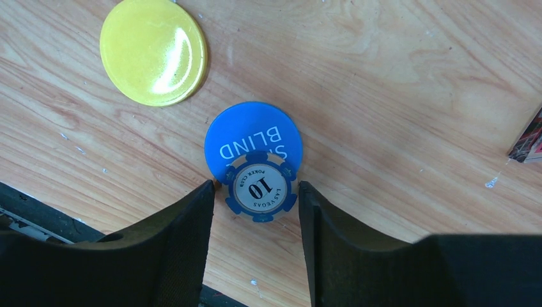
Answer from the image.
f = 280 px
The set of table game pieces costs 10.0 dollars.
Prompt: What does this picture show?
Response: A black gripper is at a small patterned chip that overlaps a round disc on a wooden surface, with another round disc nearby.

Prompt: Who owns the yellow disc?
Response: The photo can't tell me that.

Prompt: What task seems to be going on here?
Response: The gripper seems to be picking up or placing a poker chip.

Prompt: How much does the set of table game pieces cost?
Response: 10.0 dollars

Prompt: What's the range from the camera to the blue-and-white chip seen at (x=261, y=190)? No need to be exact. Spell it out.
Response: Fourteen centimetres.

